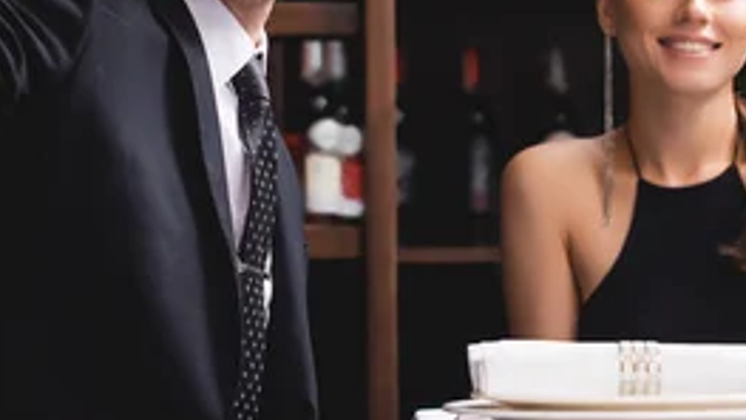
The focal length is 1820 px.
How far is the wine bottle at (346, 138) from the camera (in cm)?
299.0
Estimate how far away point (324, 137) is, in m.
2.959
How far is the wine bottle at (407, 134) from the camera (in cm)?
313.1
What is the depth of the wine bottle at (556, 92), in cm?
325.2
